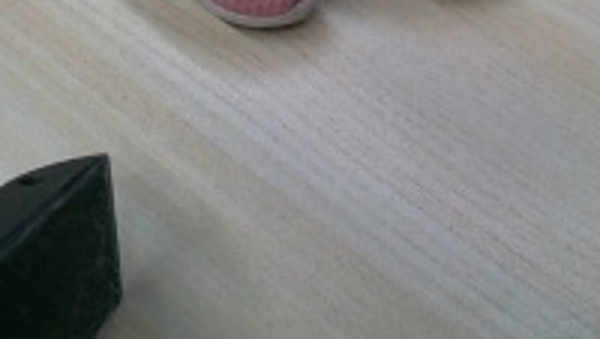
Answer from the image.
I want to know how far the spot at pixel (403, 130) is from the camera. -> about 11.0 cm
the depth at the spot at pixel (352, 37)? -> about 11.8 cm
How far does the spot at pixel (595, 196) sit from the spot at pixel (388, 274)? -> about 3.6 cm
What is the depth value of the spot at pixel (595, 196)? -> about 10.2 cm
What distance is the spot at pixel (280, 334) from the camera at? -> about 9.8 cm
How far from the camera would you say the spot at pixel (370, 286) is? -> about 10.0 cm
Need depth of the spot at pixel (388, 274) from the camera. -> about 10.0 cm
What distance is there between the spot at pixel (403, 130) and the spot at pixel (352, 37)? -> about 2.1 cm
